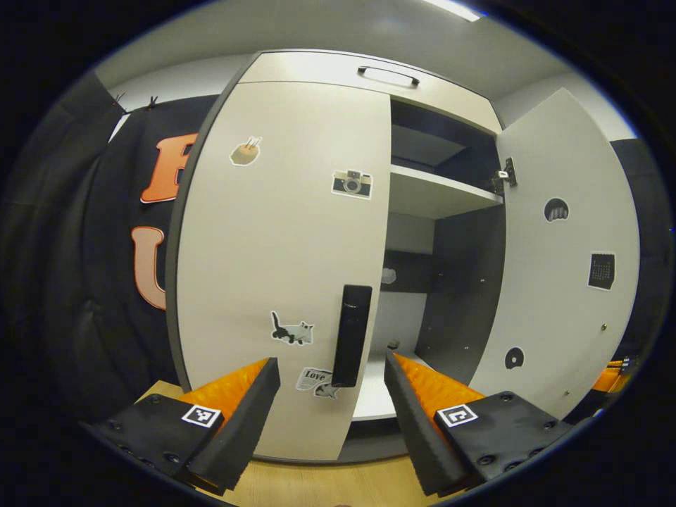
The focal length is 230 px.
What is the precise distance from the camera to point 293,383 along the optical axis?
0.816 feet

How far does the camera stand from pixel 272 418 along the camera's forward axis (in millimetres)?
245

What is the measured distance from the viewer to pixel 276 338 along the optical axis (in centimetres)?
24.6

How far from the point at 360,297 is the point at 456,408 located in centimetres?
16.9

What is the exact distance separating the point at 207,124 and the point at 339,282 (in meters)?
0.314

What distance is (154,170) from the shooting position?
0.546 m

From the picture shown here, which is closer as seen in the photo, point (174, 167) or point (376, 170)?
point (376, 170)

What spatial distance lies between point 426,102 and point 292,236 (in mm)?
344

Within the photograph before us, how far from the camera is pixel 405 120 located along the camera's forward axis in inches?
14.10

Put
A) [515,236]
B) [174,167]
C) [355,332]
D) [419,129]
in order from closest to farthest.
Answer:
1. [355,332]
2. [515,236]
3. [419,129]
4. [174,167]

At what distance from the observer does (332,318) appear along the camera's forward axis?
254mm

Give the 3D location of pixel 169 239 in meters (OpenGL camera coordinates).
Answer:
(-0.210, 0.021, -0.223)

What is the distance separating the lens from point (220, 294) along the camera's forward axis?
0.236m

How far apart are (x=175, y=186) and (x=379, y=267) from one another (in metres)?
0.716

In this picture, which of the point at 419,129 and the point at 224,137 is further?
the point at 419,129

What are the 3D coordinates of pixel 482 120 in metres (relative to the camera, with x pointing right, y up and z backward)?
(0.285, 0.293, -0.294)

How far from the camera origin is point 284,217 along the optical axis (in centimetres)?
24.7
